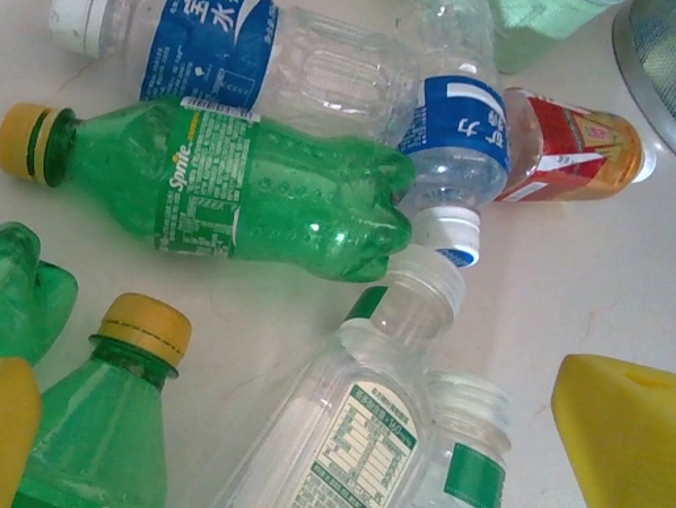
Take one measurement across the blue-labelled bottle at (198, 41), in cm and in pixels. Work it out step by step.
Actual size ~ 16.0 cm
Edge pixels: (50, 11), (416, 85)
Apparent size = sqrt((416 - 50)**2 + (85 - 11)**2) = 373 px
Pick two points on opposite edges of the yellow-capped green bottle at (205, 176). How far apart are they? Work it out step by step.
Actual size ~ 5.8 cm
Edge pixels: (193, 253), (218, 105)
Apparent size = sqrt((218 - 193)**2 + (253 - 105)**2) = 150 px
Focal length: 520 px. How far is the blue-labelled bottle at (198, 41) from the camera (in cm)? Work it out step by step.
Depth = focal length * actual size / apparent size = 520 * 16.0 / 373 = 22.3 cm
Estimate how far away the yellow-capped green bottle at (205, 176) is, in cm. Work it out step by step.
Depth = focal length * actual size / apparent size = 520 * 5.8 / 150 = 20.1 cm
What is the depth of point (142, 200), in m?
0.19
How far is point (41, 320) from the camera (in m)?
0.16
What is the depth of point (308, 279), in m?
0.25
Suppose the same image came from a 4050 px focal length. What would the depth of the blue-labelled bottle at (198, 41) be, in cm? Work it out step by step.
Depth = focal length * actual size / apparent size = 4050 * 16.0 / 373 = 173.7 cm
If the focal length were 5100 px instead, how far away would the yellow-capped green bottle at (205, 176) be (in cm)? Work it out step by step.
Depth = focal length * actual size / apparent size = 5100 * 5.8 / 150 = 197.2 cm
